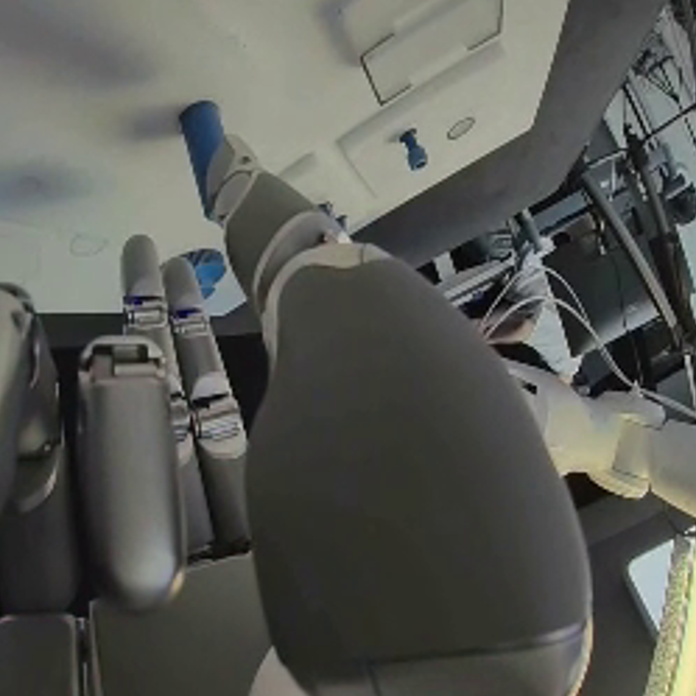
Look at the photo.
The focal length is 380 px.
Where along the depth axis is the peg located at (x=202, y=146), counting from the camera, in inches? 4.9 inches.
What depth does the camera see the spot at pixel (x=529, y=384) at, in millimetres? 376 millimetres.
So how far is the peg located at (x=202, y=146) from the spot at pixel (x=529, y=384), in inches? 14.3 inches.
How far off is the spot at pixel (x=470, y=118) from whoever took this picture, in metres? 0.248 metres.
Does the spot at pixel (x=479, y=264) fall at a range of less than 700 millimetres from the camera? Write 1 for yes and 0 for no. 0
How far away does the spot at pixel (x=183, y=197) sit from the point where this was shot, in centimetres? 19.2 centimetres.
